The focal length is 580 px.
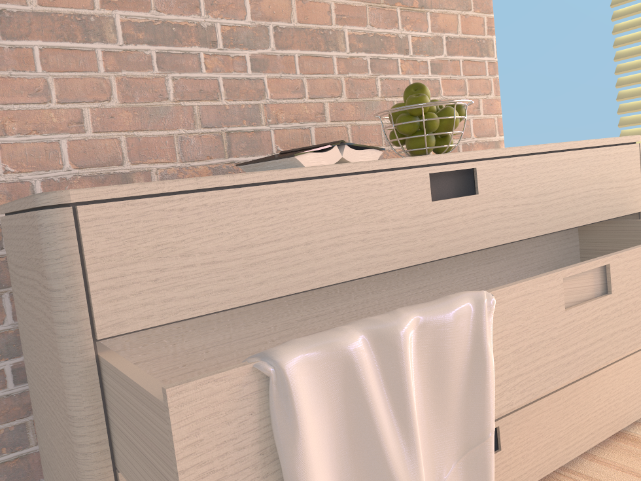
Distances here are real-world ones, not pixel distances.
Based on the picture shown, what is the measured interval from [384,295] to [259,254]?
36 cm

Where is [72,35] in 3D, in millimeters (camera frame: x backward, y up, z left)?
(-1015, 361, 435)

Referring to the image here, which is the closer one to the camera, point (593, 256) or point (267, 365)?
point (267, 365)

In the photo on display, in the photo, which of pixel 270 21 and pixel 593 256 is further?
pixel 593 256

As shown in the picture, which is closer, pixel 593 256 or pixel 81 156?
pixel 81 156

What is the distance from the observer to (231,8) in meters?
1.18

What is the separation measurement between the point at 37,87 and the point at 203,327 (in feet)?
1.72

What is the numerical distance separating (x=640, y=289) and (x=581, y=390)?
0.37 meters

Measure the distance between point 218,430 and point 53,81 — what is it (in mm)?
785

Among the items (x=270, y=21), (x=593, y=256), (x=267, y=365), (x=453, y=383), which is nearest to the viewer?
(x=267, y=365)

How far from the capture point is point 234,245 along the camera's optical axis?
2.29 ft

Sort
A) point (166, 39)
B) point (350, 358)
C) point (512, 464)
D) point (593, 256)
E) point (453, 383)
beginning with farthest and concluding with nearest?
1. point (593, 256)
2. point (166, 39)
3. point (512, 464)
4. point (453, 383)
5. point (350, 358)

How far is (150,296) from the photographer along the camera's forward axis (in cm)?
64

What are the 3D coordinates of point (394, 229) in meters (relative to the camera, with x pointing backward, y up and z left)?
(-0.84, 0.02, -0.11)

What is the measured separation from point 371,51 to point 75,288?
1013 mm

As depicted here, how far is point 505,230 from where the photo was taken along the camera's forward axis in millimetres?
977

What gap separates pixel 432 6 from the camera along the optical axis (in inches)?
59.1

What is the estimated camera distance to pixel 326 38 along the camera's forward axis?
4.32 ft

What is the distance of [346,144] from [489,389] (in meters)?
0.46

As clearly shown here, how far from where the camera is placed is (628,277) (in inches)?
31.6

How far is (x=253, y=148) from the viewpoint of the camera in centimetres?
122

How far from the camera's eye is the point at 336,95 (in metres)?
1.34

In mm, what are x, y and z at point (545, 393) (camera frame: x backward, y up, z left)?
(-1047, -275, -404)
